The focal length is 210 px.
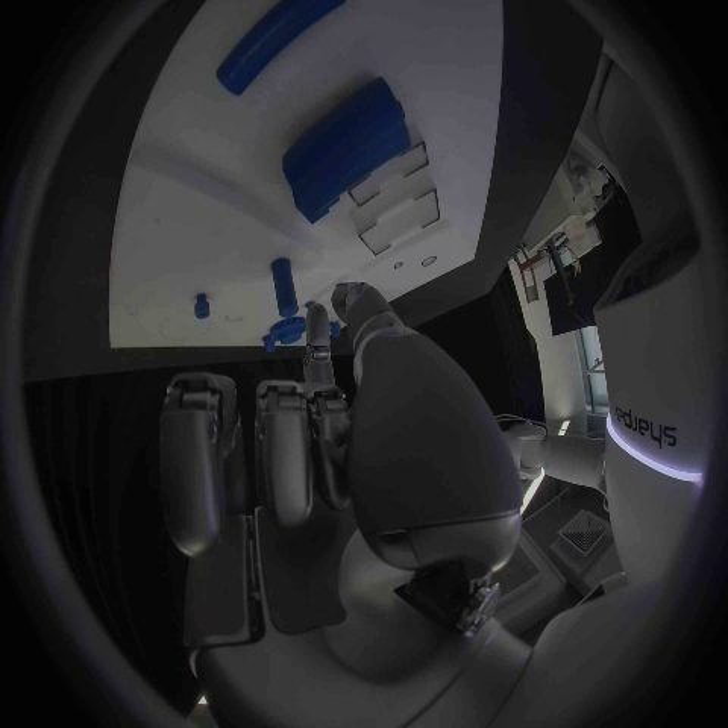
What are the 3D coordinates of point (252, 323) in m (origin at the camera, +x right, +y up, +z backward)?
(-0.151, 0.045, -0.262)

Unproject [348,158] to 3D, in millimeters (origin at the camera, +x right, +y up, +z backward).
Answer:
(-5, 75, -74)

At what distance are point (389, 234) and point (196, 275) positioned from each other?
160 millimetres

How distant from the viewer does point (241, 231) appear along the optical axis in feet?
0.359

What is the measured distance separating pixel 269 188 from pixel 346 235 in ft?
0.284

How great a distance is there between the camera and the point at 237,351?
33.0cm

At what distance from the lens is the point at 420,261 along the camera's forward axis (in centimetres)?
25.7

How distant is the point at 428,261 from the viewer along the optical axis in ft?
0.858

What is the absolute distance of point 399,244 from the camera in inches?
8.15

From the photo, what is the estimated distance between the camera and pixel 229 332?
0.838 feet

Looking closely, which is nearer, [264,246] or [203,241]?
[203,241]

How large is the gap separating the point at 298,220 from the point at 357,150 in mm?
83

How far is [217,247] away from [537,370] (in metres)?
2.045

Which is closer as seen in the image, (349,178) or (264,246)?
(349,178)

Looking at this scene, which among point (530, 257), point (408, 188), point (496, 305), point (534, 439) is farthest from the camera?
point (530, 257)

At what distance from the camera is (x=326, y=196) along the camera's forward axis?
88mm

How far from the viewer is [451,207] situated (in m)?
0.174

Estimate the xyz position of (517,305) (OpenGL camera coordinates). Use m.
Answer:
(1.318, 0.388, -1.369)

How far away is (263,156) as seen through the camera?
8.3 centimetres

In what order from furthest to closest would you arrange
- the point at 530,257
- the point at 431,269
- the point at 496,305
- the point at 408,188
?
the point at 530,257, the point at 496,305, the point at 431,269, the point at 408,188

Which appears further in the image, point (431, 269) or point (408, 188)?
point (431, 269)

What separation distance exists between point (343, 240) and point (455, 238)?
0.506 feet

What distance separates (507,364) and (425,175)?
1.618 m
